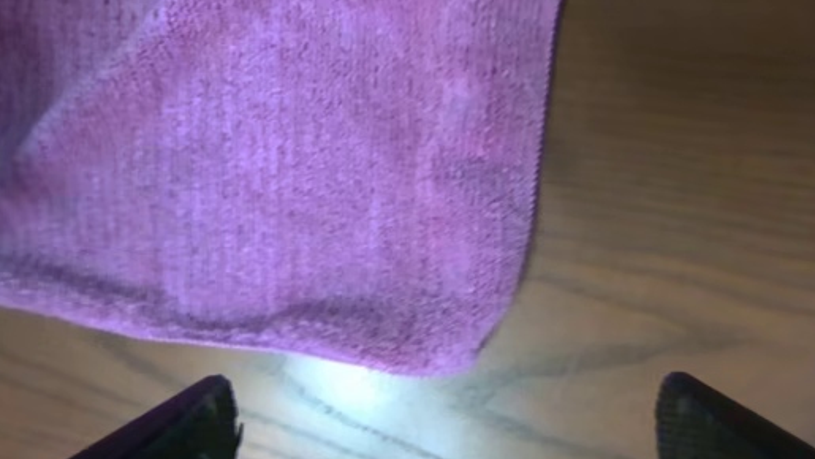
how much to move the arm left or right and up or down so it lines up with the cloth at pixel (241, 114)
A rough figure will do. Left by 9 centimetres; up by 2 centimetres.
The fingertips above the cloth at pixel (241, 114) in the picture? No.
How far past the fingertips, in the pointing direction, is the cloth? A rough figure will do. Approx. 15 centimetres.
